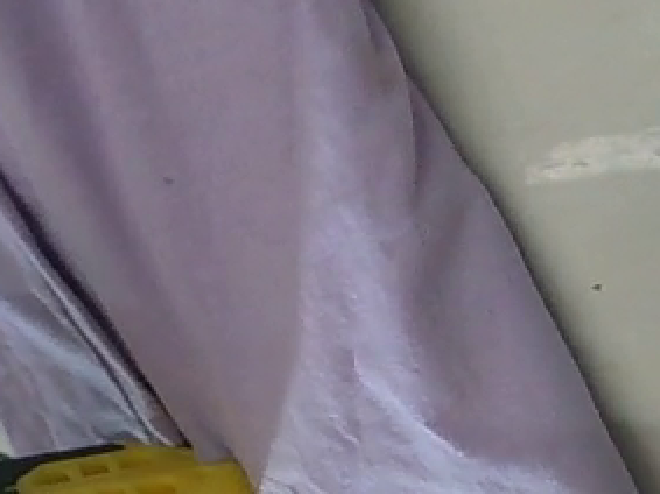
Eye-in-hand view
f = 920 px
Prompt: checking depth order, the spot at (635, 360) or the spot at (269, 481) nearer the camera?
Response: The spot at (635, 360).

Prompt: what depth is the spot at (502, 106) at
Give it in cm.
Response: 15.2 centimetres.

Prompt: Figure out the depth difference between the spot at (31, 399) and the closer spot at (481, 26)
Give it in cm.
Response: 17.5 centimetres.

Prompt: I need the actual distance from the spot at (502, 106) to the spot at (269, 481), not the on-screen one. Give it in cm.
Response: 13.9 centimetres.

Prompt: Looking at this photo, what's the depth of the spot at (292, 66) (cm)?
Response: 17.1 centimetres.

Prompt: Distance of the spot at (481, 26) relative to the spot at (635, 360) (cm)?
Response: 6.5 centimetres.

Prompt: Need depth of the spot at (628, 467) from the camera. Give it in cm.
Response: 18.0 centimetres.

